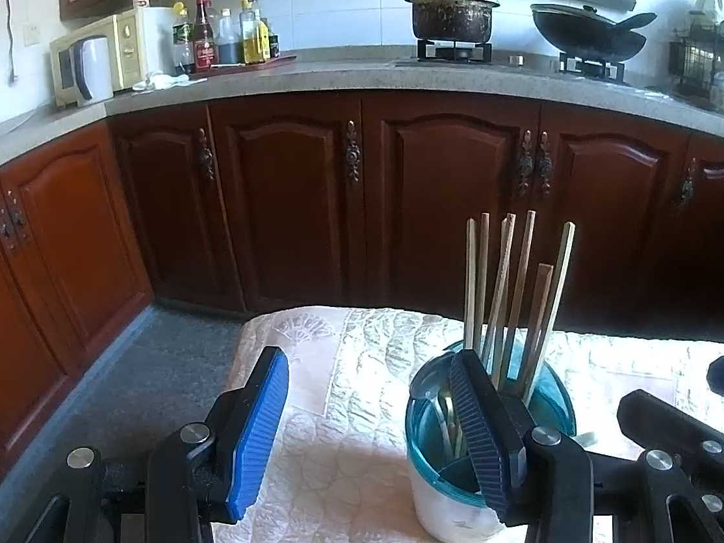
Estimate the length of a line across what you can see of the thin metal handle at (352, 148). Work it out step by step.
True span ≈ 14.9 cm
Edges: (352, 121), (352, 183)
Apparent span = 183 − 121 = 62 px
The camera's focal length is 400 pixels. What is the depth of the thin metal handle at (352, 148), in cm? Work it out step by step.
Distance = focal length × true span ÷ apparent span = 400 × 14.9 ÷ 62 = 96.1 cm
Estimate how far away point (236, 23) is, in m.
1.090
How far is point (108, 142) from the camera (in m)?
1.003
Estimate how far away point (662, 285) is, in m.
0.902
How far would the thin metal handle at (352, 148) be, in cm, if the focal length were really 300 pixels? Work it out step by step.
Distance = focal length × true span ÷ apparent span = 300 × 14.9 ÷ 62 = 72.1 cm
